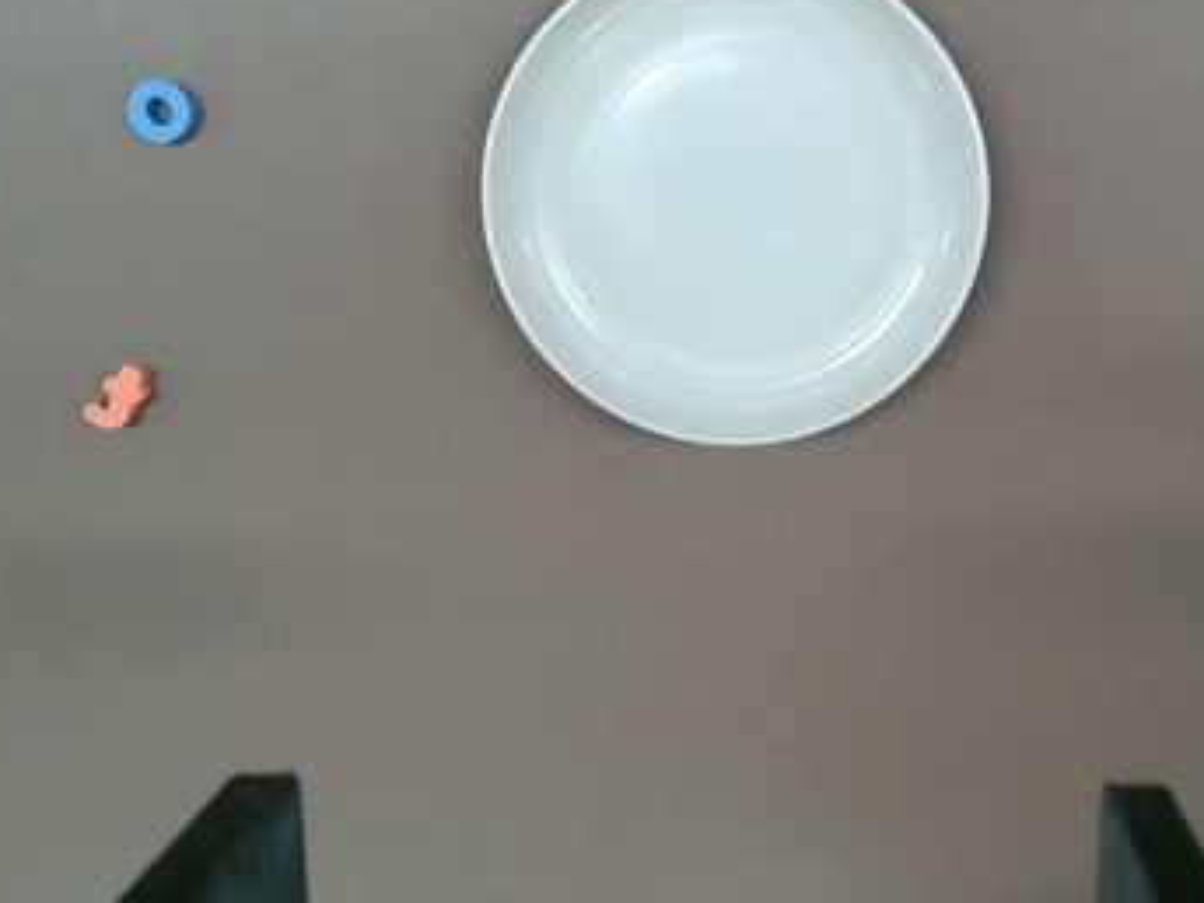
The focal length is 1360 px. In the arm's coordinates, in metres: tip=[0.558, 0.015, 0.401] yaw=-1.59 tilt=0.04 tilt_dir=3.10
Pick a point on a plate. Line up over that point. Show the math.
Plate: pixel (736, 159)
Where the gripper would land: (768, 312)
Gap right in the picture ≈ -0.012 m
Gap up in the picture ≈ 0.063 m
Picture right, in the arm's axes = (cos(yaw), sin(yaw)) = (cos(-1.59), sin(-1.59)) = (-0.019, -1.000)
Picture up, in the arm's axes = (-sin(yaw), cos(yaw)) = (1.000, -0.019)
Move = gap right * picture right + gap up * picture up = -0.012 * (-0.019, -1.000) + 0.063 * (1.000, -0.019) = (0.063, 0.011) m
Target = tip + move = (0.558, 0.015) + (0.063, 0.011) = (0.621, 0.026) m
Distance to move = sqrt(0.063^2 + 0.011^2) = 0.064 m
Lined up before the move (within 0.02 m)? 0.064 >= 0.02, so no
